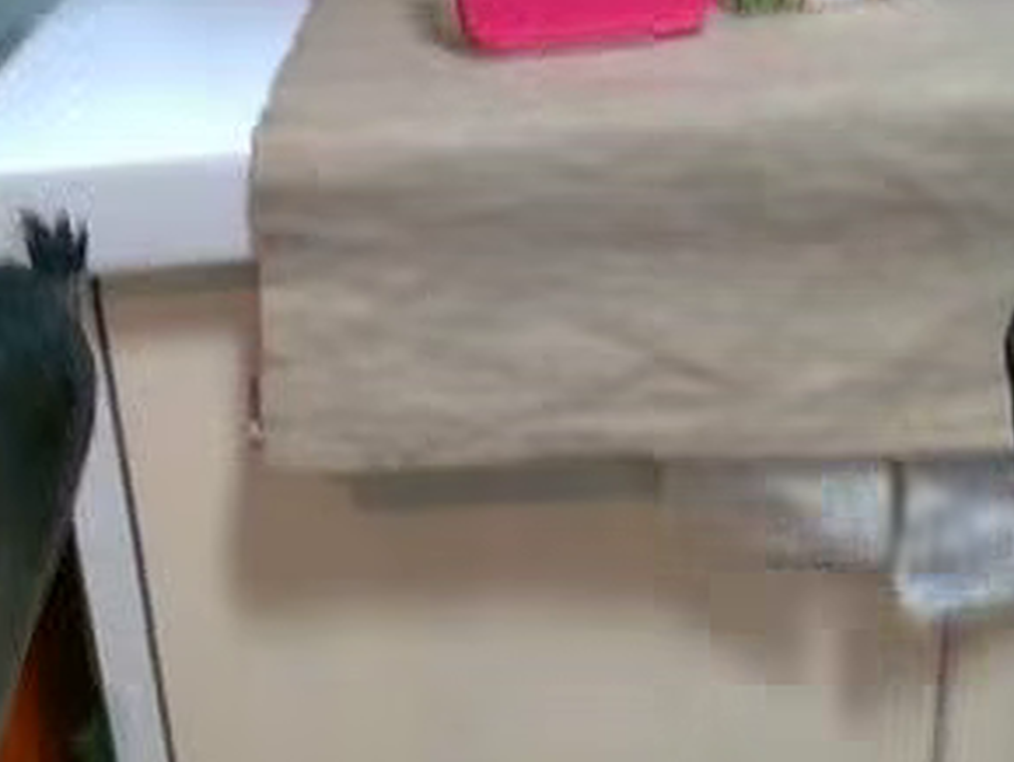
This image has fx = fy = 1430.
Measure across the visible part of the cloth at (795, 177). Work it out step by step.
Physical size ≈ 15.5 cm
Endpoints: (792, 15), (802, 459)
Size in the image = sqrt((802 - 792)^2 + (459 - 15)^2) = 444 px
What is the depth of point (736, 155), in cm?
42.6
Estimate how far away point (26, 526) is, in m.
0.089
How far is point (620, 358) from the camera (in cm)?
44.0
